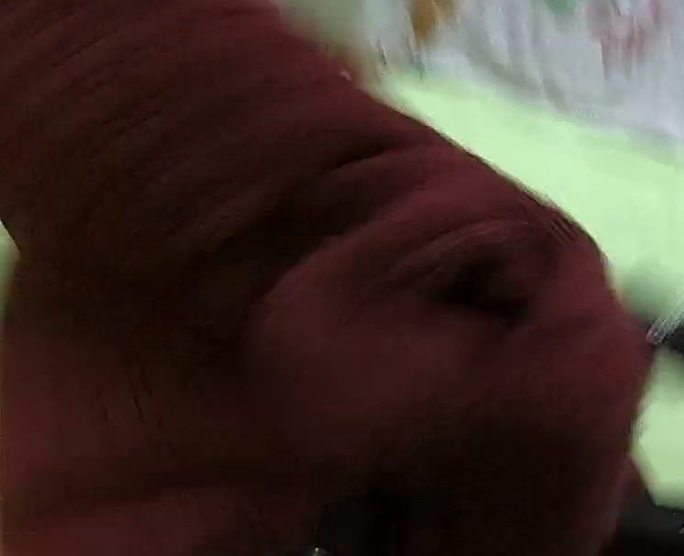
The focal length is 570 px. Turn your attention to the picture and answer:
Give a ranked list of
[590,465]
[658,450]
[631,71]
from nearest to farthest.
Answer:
[590,465] → [658,450] → [631,71]

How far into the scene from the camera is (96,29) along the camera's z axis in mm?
117

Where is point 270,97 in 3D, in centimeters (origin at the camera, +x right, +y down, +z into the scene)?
(-1.6, -3.8, 11.6)

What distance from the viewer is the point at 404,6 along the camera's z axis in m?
0.451

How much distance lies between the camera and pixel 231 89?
116mm

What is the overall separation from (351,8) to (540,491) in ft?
1.452

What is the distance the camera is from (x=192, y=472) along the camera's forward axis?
158 millimetres

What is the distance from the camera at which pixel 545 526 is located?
0.074 metres

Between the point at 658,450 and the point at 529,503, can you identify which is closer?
the point at 529,503

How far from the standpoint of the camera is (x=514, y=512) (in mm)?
76

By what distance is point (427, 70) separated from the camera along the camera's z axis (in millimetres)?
493

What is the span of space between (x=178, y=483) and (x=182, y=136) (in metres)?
0.100

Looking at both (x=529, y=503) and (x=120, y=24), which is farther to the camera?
(x=120, y=24)

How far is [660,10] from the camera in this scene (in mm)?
525

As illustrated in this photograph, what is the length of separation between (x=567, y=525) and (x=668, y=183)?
0.611 meters

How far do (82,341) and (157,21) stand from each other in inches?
4.32

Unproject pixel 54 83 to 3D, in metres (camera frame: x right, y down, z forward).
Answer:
(-0.070, -0.046, 0.117)

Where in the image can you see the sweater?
(276, 281)
